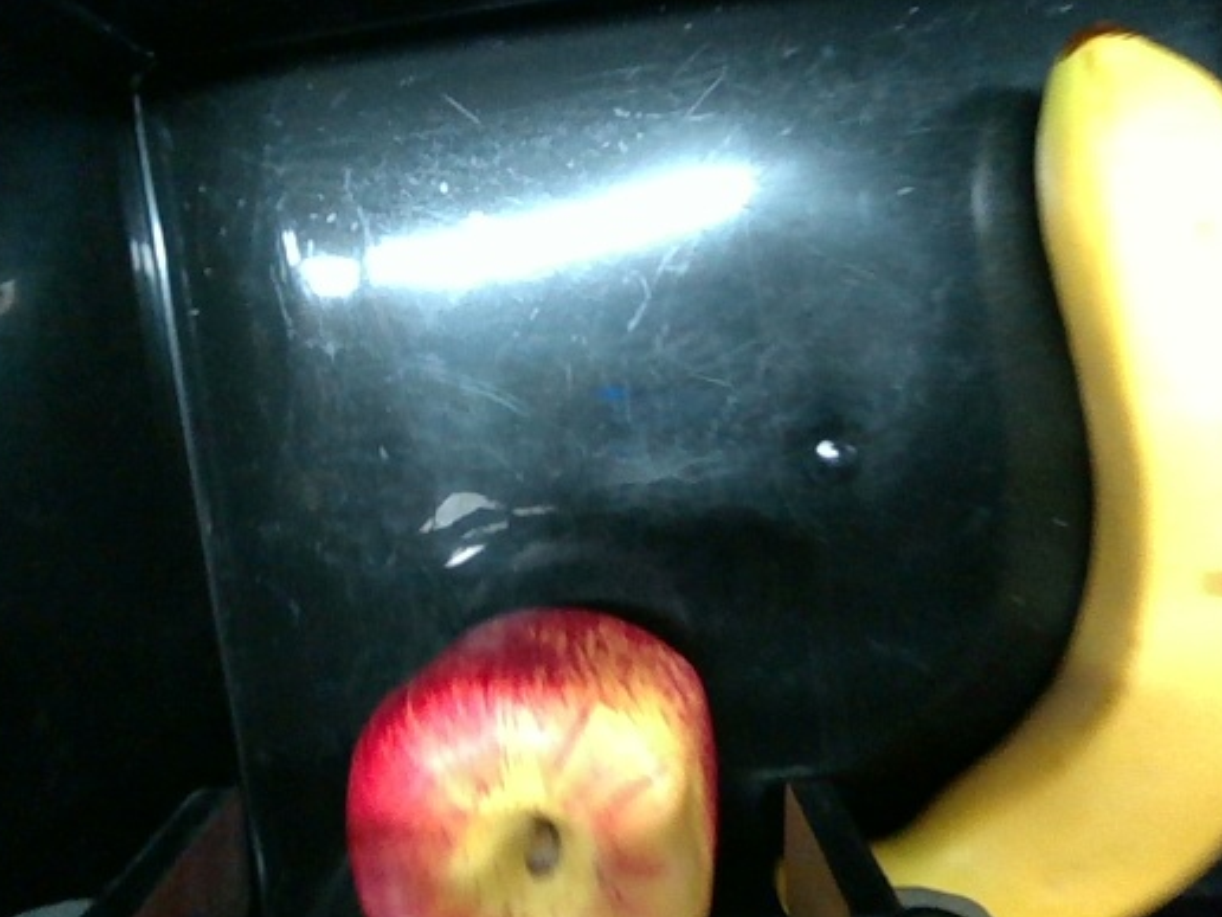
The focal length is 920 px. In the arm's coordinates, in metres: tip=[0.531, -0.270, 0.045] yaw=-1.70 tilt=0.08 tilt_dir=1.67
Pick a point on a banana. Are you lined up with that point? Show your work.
Banana: pixel (1142, 764)
Spot straight below the gripper: (520, 807)
Offset right in the image ≈ 0.118 m
Offset up in the image ≈ 0.000 m
Image right, in the arm's axes = (cos(yaw), sin(yaw)) = (cos(-1.70), sin(-1.70)) = (-0.129, -0.992)
Image up, in the arm's axes = (-sin(yaw), cos(yaw)) = (0.992, -0.129)
Move = offset right · image right + offset up · image up = 0.118 · (-0.129, -0.992) + 0.000 · (0.992, -0.129) = (-0.015, -0.117) m
Goal = tip + move = (0.531, -0.270) + (-0.015, -0.117) = (0.516, -0.387) m
Distance to move = √((-0.015)² + (-0.117)²) = 0.118 m
Lined up (within 0.02 m)? 0.118 ≥ 0.02, so no
